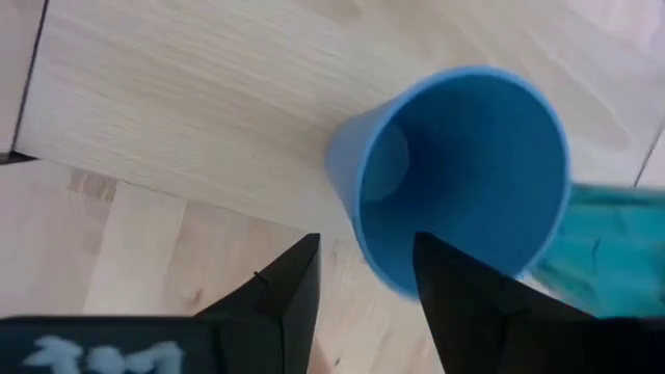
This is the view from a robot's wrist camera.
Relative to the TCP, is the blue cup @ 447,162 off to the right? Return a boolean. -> true
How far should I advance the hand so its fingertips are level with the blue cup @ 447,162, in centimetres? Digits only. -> 7.8
